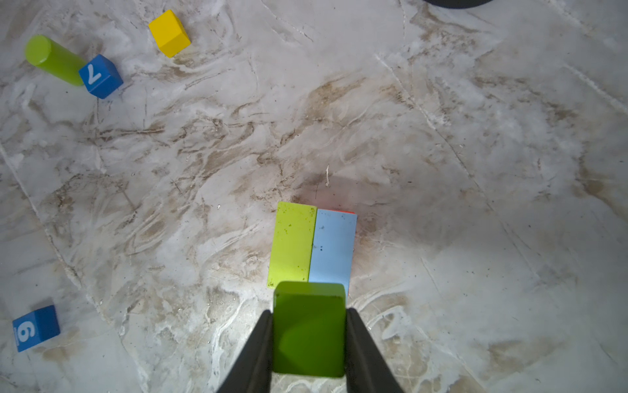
estimated 3D distance, the dark green block at (x=309, y=340) to the point at (x=243, y=282) ... 13.9 centimeters
depth at the dark green block at (x=309, y=340) ... 8.6 centimeters
the point at (x=212, y=362) camera range ... 20.6 centimeters
depth reading for the point at (x=189, y=272) ... 21.6 centimeters
the point at (x=496, y=55) depth (from camera) ... 19.6 centimeters
distance between the point at (x=212, y=362) and the point at (x=176, y=42) ... 29.9 centimeters
